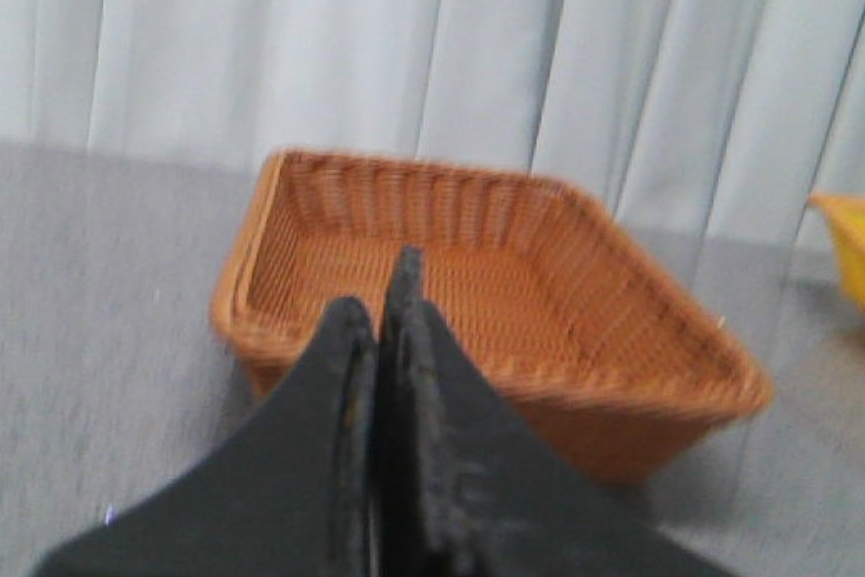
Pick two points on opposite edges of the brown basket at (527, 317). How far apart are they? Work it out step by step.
Real size ≈ 25.6 cm
Edges: (235, 243), (767, 378)
Size in the image = √((767 − 235)² + (378 − 243)²) = 549 px
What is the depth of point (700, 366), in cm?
38.8
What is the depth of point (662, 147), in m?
0.818
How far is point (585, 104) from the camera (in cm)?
79.5
